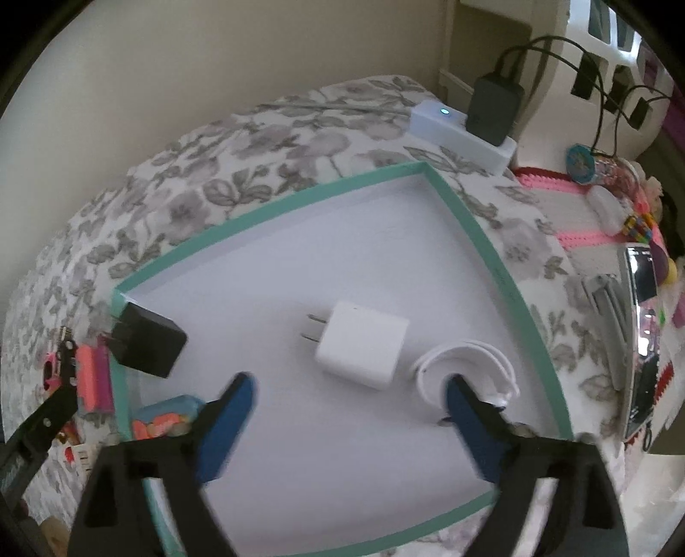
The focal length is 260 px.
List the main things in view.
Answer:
tray, white charger, black adapters, coiled white cable, blue-and-orange flat item, power strip, floral cloth
Give me the range from the camera to the coral-and-blue flat case at column 165, row 418.
Answer:
5.2 inches
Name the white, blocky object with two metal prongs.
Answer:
a plug-in charger
I'm trying to figure out if the black wall charger at column 148, row 341 or pixel column 564, row 299 is closer to the camera. Which?
Answer:
The black wall charger at column 148, row 341
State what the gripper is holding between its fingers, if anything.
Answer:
nothing
